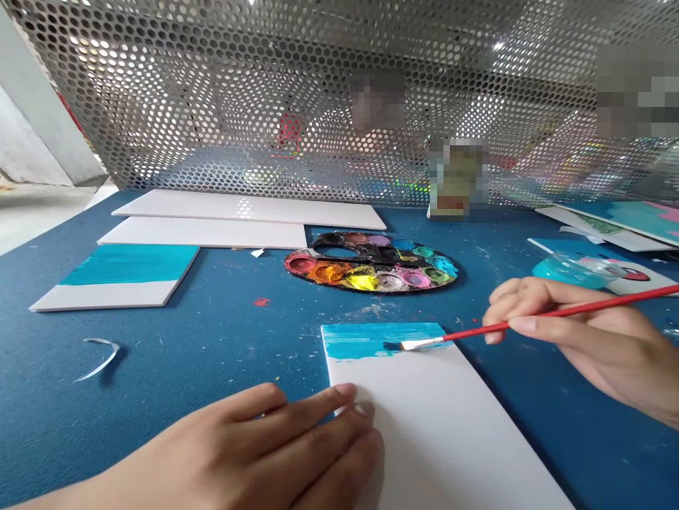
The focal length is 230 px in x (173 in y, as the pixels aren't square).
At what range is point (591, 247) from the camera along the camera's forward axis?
44.6 cm

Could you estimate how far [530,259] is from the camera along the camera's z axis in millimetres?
382

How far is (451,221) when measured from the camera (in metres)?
0.477

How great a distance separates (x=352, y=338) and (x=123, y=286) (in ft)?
0.701

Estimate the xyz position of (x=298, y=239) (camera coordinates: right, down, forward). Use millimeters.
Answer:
(-58, -29, 314)

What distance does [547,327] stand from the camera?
13.9 cm

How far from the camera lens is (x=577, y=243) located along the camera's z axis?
459 millimetres

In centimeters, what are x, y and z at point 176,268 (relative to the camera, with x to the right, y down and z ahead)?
(-17.0, 1.9, 22.5)

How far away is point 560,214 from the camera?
0.562 metres

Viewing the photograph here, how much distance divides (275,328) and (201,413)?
9.5cm

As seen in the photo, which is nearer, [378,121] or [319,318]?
[319,318]

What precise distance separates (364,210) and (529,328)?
1.124 ft

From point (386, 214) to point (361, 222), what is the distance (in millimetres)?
94

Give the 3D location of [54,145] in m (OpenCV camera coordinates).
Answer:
(-2.191, -1.113, 1.609)

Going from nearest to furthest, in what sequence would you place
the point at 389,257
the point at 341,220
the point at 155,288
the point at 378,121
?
1. the point at 155,288
2. the point at 389,257
3. the point at 341,220
4. the point at 378,121

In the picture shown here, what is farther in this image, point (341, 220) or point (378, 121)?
point (378, 121)

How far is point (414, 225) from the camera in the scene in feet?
1.417

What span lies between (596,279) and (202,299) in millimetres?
433

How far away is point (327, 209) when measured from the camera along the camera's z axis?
0.414 metres

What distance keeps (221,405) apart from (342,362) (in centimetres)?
9.0

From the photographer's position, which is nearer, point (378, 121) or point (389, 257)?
point (389, 257)

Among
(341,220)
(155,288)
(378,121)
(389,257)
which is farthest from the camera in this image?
(378,121)

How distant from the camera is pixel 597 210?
22.50 inches
